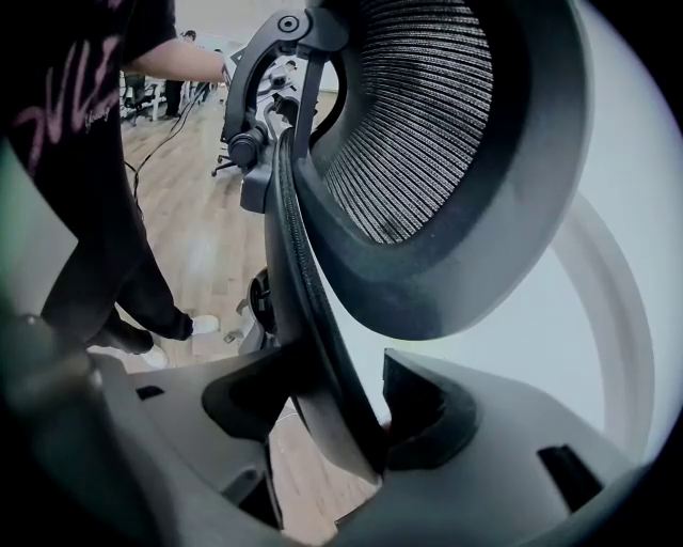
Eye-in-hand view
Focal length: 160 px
- estimated depth of the spot at [228, 347]: 75cm
- the spot at [222, 180] depth (from camera): 133cm
- distance from camera to the spot at [204, 235]: 98cm
- Euclidean the spot at [231, 193]–the spot at [228, 347]: 140cm
